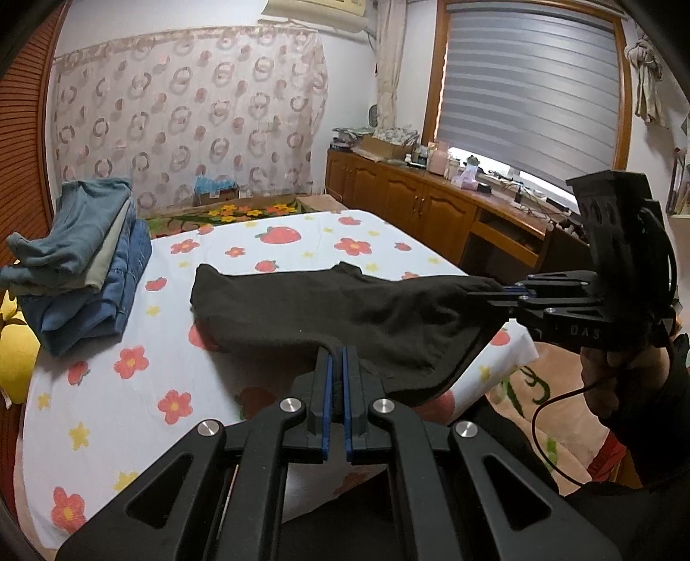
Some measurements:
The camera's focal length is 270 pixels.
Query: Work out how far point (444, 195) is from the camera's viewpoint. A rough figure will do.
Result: 54 inches.
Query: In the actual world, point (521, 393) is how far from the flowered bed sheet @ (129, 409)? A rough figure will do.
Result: 29 inches.
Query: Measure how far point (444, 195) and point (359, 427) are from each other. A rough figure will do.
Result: 61 inches.
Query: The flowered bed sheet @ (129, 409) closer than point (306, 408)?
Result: Nope.
